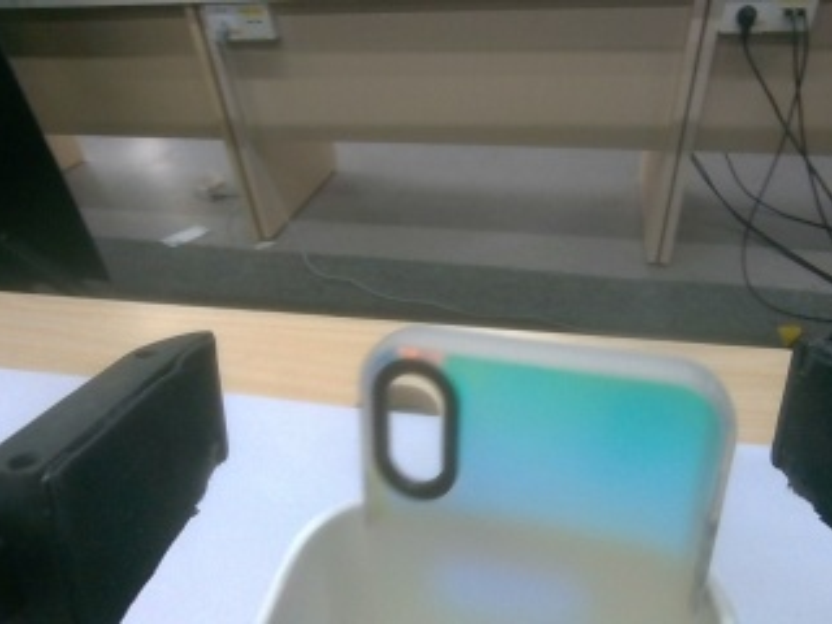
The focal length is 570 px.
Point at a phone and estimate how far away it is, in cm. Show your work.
Location: (549, 526)
Edge pixels: (366, 473), (725, 479)
Size in pixels = sqrt((725 - 366)**2 + (479 - 473)**2) = 359 px
Actual size ~ 7.4 cm
Distance from the camera = focal length * actual size / size in pixels = 570 * 7.4 / 359 = 11.7 cm
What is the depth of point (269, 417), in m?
0.302
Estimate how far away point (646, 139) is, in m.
1.401
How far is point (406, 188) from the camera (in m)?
2.048
